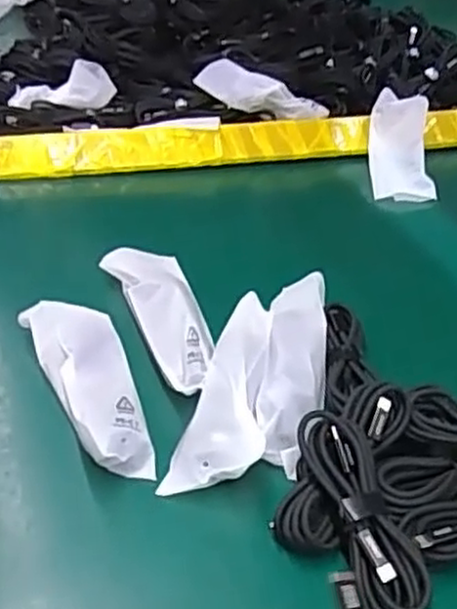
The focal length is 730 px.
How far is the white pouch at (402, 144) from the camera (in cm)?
74.7
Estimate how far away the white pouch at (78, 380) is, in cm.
46.0
